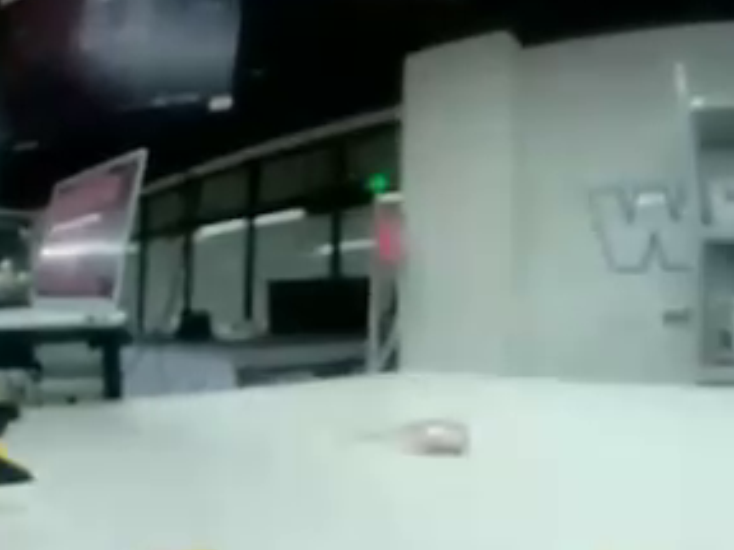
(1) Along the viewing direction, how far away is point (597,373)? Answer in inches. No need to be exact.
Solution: From the viewpoint of this photo, point (597,373) is 106 in away.
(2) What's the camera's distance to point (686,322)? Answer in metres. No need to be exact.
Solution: Point (686,322) sits 2.46 m from the camera.
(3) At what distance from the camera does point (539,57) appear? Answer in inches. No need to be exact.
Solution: Point (539,57) is at a depth of 120 in.
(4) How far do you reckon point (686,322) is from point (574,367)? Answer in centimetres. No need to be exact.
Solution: A straight line from point (686,322) to point (574,367) would be 67 cm long.
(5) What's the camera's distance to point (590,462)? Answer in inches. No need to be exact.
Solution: Point (590,462) sits 18 in from the camera.
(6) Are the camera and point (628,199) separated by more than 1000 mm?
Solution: Yes.
